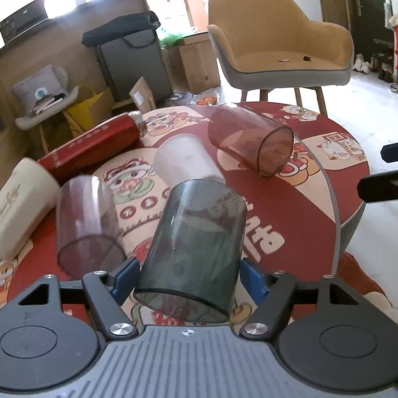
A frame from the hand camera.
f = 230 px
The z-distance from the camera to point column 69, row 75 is 1.381 m.
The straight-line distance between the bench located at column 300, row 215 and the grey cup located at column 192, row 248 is 0.139 m.
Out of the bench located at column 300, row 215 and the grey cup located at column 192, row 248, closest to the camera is the grey cup.
